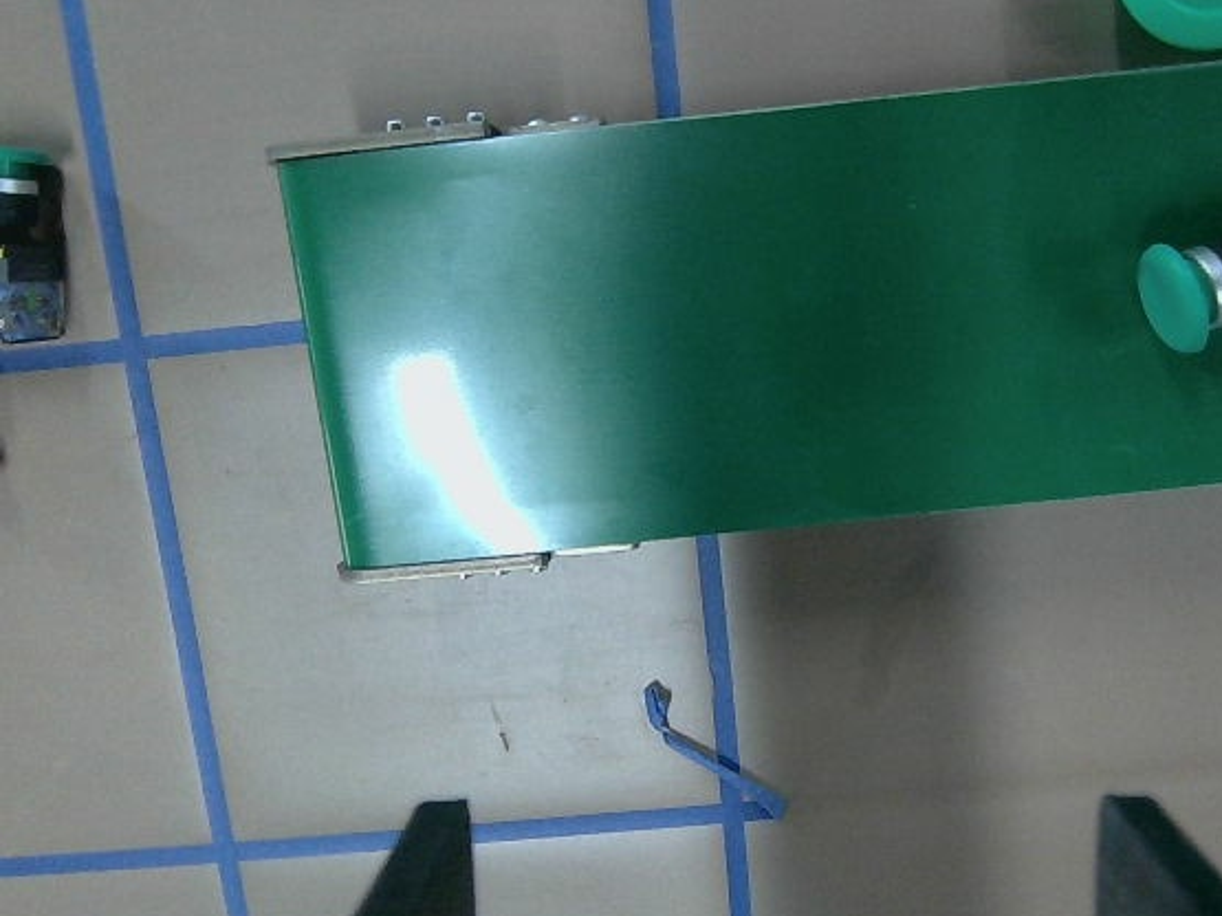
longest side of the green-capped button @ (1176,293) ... 3.8 cm
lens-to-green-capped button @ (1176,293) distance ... 34.0 cm
